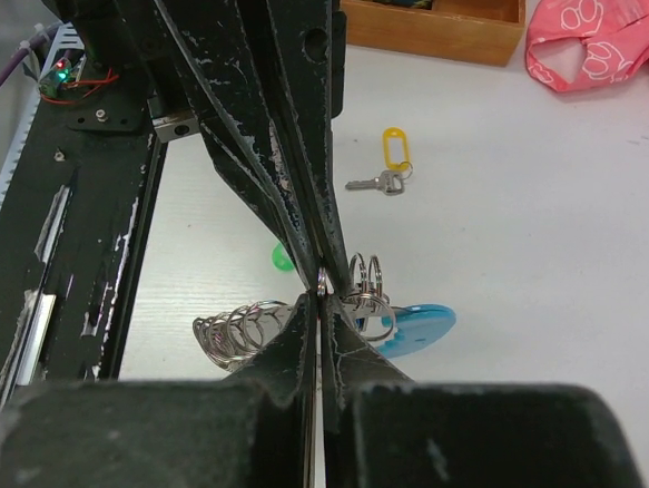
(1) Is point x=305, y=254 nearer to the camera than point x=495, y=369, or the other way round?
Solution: Point x=305, y=254
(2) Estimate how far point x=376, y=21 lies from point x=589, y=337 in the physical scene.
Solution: 342 mm
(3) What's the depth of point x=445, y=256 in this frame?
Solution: 361 mm
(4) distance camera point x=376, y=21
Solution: 427 mm
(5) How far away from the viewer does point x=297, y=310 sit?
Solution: 126 mm
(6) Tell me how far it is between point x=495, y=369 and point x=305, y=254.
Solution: 245 mm
